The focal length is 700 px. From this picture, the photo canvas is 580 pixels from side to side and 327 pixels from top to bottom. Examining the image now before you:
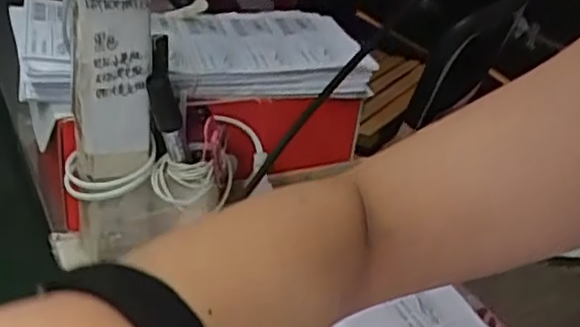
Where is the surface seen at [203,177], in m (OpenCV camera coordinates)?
(-0.057, 0.009, 0.461)

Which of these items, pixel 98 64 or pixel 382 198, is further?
pixel 98 64

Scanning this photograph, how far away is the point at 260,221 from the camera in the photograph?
29.0 centimetres

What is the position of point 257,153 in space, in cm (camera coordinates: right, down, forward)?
(-2.4, -0.7, 50.9)

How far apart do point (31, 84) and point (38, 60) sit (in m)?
0.017

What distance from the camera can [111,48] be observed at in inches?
16.06

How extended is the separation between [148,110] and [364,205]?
0.626 feet

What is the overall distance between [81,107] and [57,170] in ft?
0.309

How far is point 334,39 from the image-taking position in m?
0.589

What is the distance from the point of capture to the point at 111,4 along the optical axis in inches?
15.41

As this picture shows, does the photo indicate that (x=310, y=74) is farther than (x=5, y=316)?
Yes

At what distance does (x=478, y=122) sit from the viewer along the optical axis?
1.033 ft

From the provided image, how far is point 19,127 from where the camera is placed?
2.106ft

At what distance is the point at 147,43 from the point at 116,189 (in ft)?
0.327

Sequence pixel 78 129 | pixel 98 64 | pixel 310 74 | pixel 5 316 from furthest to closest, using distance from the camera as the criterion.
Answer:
pixel 310 74, pixel 78 129, pixel 98 64, pixel 5 316

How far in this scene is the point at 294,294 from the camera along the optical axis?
0.289m

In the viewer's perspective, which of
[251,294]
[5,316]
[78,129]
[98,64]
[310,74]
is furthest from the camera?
[310,74]

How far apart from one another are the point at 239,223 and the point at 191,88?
241mm

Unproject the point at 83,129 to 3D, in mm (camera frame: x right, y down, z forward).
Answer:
(-134, -22, 450)

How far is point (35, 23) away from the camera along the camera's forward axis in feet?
1.677

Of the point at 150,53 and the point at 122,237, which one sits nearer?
the point at 150,53

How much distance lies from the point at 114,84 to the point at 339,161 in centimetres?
23.4

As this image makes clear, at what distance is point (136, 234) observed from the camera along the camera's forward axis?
0.479 m
